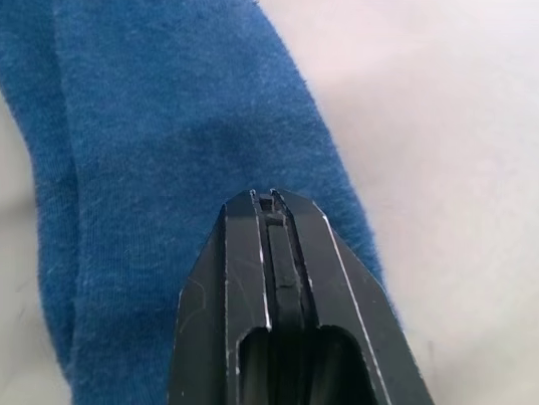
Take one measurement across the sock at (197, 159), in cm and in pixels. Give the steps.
True size ≈ 7.0 cm
Opposite edges: (75, 166), (336, 153)
Apparent size = √((336 - 75)² + (166 - 153)²) = 261 px
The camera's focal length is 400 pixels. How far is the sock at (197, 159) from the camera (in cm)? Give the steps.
Distance = focal length × true size / apparent size = 400 × 7.0 / 261 = 10.7 cm
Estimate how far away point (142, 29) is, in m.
0.12
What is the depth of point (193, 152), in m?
0.11
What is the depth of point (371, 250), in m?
0.10
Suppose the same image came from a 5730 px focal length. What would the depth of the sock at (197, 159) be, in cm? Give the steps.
Distance = focal length × true size / apparent size = 5730 × 7.0 / 261 = 153.7 cm
